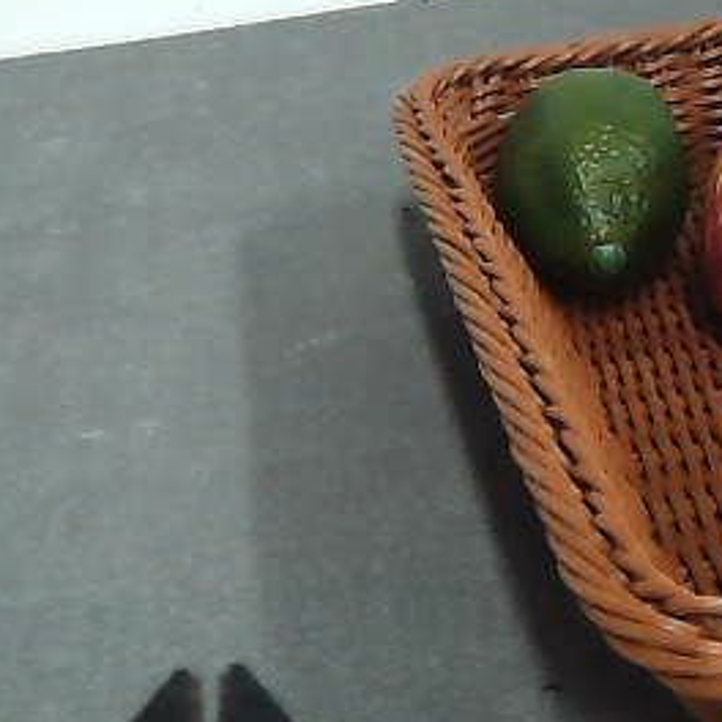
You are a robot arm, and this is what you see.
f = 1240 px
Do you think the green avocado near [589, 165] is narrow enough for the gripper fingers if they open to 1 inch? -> Nope.
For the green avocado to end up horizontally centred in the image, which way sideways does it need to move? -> left
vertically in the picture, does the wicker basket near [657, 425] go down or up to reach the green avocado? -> up
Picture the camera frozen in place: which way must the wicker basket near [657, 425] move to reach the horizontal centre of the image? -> left
